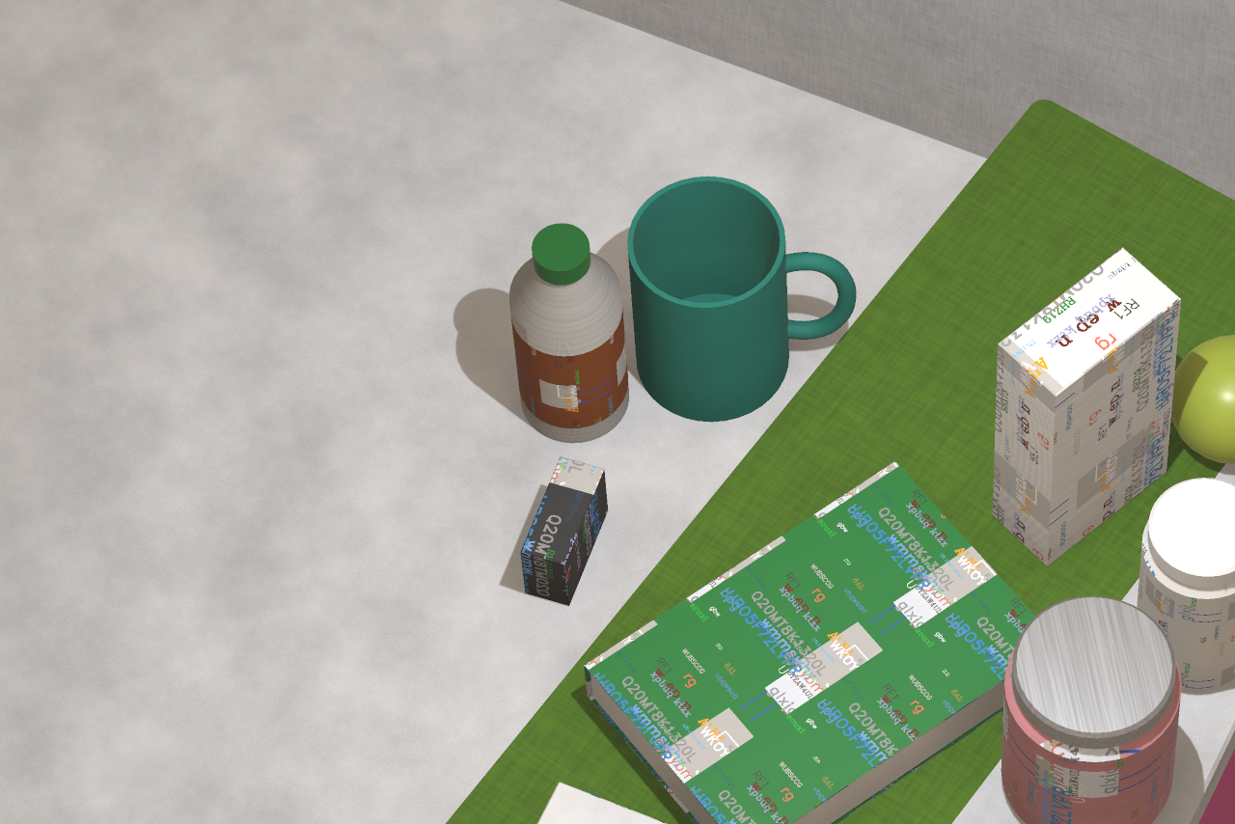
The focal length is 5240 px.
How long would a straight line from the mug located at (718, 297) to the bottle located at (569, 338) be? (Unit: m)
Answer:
0.15 meters
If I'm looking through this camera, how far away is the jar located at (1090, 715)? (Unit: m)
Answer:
2.57 meters
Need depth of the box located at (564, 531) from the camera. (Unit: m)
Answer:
2.73 meters
